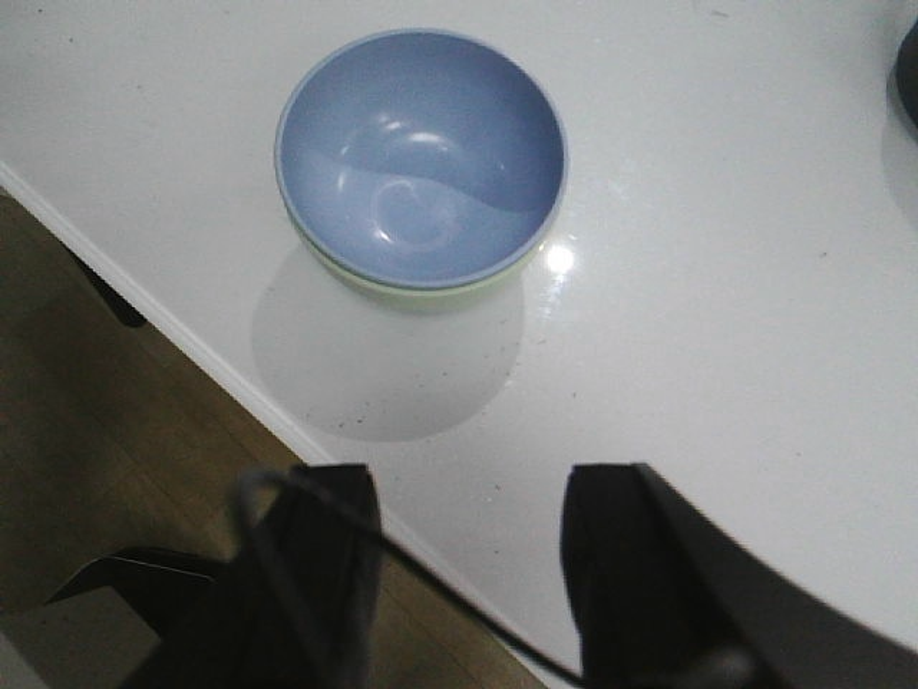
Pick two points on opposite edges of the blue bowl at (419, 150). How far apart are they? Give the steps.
True size ≈ 13.4 cm
Opposite edges: (276, 160), (564, 160)
Apparent size = 564 − 276 = 288 px
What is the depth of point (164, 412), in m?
1.140
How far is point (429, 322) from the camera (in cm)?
37.0
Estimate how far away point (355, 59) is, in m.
0.343
